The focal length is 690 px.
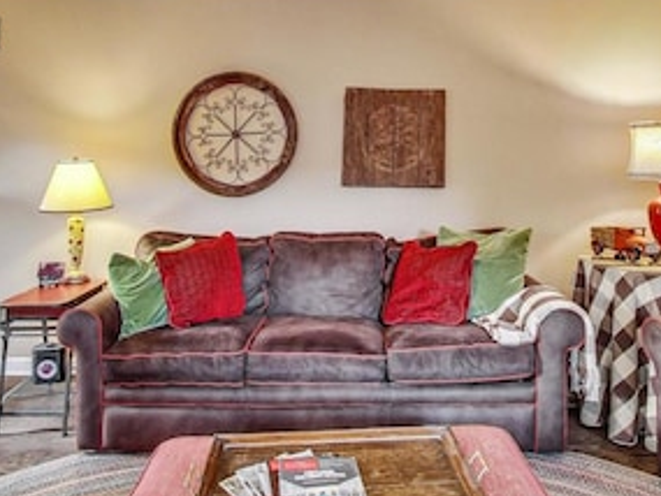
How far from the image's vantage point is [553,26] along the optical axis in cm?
396

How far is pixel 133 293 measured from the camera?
314cm

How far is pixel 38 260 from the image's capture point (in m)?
4.16

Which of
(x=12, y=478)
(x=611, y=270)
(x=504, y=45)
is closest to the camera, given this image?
(x=12, y=478)

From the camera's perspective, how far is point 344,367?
2907 mm

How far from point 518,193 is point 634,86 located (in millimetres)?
906

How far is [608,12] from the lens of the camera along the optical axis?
155 inches

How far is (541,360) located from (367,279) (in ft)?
3.21

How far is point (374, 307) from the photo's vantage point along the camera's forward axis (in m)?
3.48

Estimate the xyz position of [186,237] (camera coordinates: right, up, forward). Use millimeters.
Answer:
(-771, 58, 3729)

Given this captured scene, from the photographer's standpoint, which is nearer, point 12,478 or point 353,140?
point 12,478

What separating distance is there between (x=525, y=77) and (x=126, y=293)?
99.5 inches

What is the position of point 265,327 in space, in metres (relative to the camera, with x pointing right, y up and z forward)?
(-0.30, -0.37, 3.20)

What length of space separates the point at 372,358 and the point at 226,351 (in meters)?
0.62

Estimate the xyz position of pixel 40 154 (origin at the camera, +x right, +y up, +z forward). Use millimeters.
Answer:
(-1719, 561, 4131)

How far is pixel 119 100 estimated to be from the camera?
4.09 metres

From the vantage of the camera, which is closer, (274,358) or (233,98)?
(274,358)

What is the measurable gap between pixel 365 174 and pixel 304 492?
2.58 meters

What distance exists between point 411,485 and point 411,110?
267 centimetres

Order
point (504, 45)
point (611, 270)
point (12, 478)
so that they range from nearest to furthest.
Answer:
point (12, 478), point (611, 270), point (504, 45)

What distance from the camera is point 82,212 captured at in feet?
12.7

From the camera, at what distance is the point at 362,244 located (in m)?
3.57
